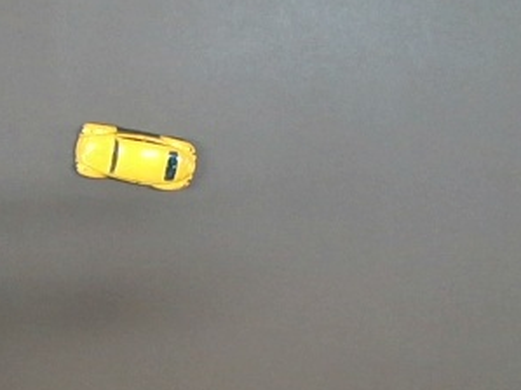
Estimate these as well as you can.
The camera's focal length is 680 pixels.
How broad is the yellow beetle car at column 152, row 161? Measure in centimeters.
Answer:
approximately 4.3 centimetres
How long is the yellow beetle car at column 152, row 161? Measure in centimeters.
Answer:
approximately 10.3 centimetres
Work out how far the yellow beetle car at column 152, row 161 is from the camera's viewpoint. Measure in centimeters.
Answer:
approximately 57.5 centimetres
